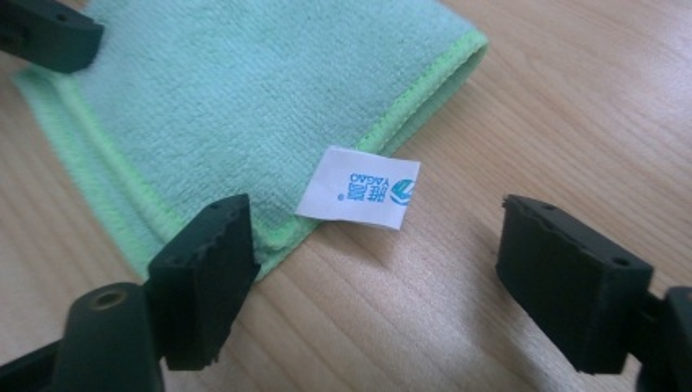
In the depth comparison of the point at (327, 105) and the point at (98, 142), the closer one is the point at (327, 105).
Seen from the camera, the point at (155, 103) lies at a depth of 10 centimeters.
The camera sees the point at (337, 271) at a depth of 11 centimeters.
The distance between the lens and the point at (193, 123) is 10 centimeters.
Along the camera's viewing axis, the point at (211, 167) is 10 centimeters out.
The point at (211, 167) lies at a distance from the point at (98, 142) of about 5 centimeters.
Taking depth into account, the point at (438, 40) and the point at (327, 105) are 3 centimeters apart.
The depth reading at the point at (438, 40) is 10 centimeters.
